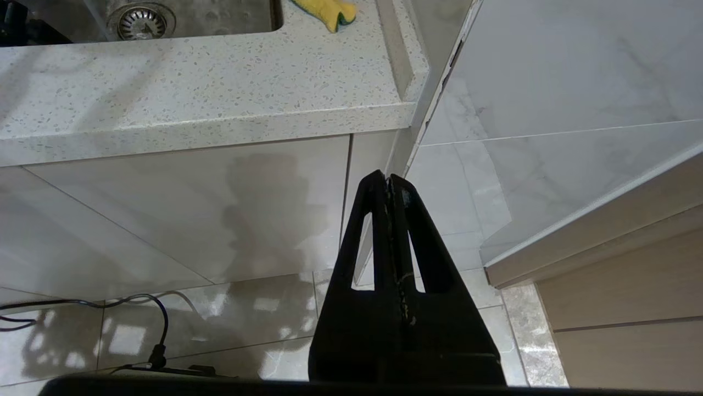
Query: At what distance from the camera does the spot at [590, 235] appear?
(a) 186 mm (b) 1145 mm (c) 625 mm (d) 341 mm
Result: c
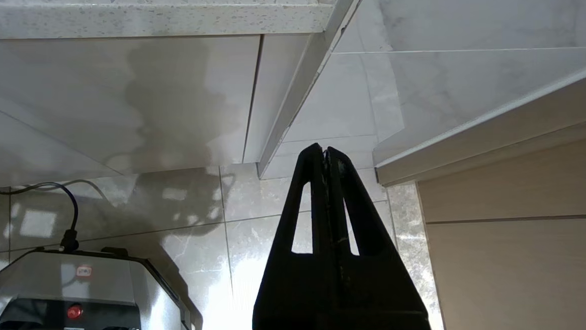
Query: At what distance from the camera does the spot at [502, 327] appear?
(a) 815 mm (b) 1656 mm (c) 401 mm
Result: a
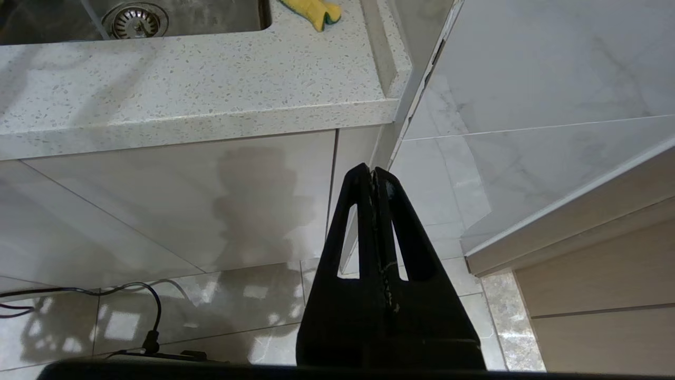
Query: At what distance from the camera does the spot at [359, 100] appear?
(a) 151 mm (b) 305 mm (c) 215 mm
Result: b
